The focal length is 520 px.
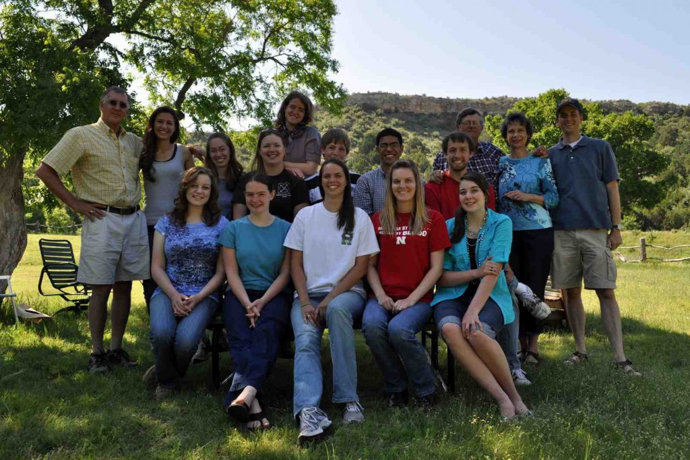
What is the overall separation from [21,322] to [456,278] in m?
6.17

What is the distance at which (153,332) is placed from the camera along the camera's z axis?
3973 millimetres

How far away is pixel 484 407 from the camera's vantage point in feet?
12.4

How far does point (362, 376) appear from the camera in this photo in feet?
15.9

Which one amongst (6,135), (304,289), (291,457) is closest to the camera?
(291,457)

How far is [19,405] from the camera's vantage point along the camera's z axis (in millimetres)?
3768

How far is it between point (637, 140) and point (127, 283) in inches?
1387

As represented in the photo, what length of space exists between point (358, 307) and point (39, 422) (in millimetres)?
2281

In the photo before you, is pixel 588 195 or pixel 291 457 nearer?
pixel 291 457

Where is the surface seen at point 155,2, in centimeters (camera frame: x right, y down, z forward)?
(-366, -440, 1010)

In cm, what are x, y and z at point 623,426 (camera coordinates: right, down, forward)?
(180, 127, 338)

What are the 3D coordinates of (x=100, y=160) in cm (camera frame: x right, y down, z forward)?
(-223, -63, 476)

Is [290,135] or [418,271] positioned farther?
[290,135]

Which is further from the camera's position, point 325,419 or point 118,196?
point 118,196

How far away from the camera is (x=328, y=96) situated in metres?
13.3

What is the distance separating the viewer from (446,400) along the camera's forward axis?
4020 millimetres

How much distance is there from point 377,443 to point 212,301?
182cm

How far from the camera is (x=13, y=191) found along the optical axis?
8.16 meters

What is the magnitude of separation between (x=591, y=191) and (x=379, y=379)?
2707 millimetres

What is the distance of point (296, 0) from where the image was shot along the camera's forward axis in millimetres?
12414

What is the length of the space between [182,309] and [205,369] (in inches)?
45.4

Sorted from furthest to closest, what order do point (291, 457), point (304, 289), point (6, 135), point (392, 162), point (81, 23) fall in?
point (81, 23)
point (6, 135)
point (392, 162)
point (304, 289)
point (291, 457)

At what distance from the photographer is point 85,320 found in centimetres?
779
